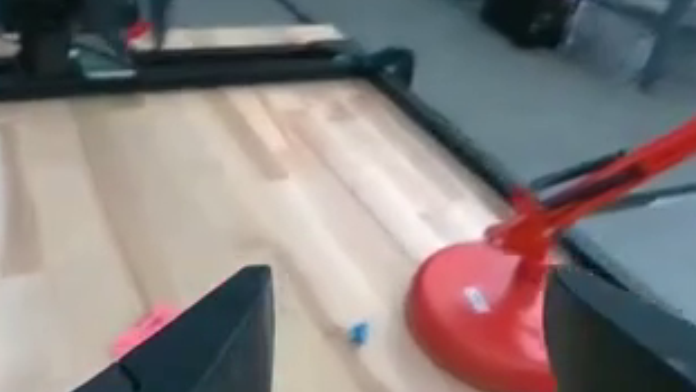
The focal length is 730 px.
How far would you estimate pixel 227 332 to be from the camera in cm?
8.2

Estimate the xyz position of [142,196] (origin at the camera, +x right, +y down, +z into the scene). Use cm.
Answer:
(-17.4, 0.0, 62.1)

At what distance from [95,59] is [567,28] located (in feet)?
10.773

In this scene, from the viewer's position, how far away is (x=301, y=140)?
745mm

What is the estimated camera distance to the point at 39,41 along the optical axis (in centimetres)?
74.0

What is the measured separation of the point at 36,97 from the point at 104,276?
11.93 inches

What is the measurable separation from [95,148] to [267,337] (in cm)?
62.1

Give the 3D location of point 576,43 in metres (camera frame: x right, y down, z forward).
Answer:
(1.206, -0.804, 3.806)

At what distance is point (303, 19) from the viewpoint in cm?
373.4

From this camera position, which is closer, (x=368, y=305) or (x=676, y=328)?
(x=676, y=328)

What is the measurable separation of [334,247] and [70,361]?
0.729ft

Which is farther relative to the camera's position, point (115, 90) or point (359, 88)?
point (359, 88)

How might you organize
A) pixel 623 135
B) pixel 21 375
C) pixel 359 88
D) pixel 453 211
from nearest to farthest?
pixel 21 375 < pixel 453 211 < pixel 359 88 < pixel 623 135

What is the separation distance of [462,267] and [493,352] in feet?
0.282

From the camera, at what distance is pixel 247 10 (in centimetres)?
361.5

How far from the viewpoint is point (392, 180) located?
70.3cm

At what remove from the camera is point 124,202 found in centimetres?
60.7

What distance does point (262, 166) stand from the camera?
69.0 centimetres

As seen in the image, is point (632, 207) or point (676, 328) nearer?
point (676, 328)

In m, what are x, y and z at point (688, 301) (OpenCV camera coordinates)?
(1.008, 0.310, 2.153)

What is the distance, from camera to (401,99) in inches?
33.47

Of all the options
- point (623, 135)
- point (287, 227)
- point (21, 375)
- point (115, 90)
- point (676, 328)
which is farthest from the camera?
point (623, 135)

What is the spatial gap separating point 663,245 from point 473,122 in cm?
89.5
